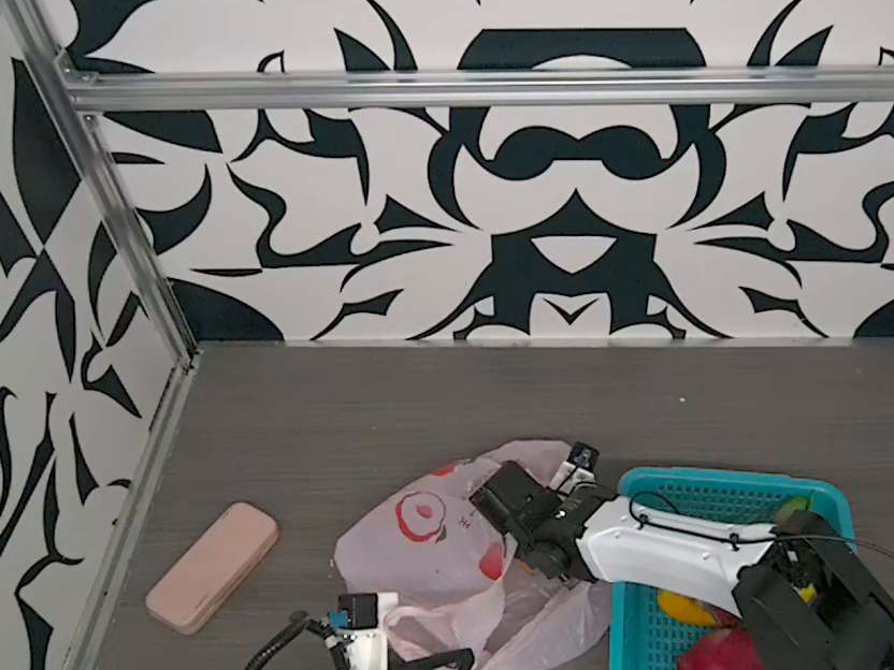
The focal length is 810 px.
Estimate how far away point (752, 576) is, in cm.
57.2
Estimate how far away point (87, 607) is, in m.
1.02
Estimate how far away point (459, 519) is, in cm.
91.7
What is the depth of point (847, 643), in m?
0.57
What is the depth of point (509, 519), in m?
0.79
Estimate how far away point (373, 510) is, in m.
0.94
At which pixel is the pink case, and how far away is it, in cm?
(241, 537), 99.1 cm
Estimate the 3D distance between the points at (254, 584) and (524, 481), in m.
0.41
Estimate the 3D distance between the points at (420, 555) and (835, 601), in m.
0.47
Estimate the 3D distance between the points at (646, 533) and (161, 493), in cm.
71.6
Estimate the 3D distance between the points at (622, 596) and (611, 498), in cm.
17.8
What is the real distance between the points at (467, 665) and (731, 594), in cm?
32.2
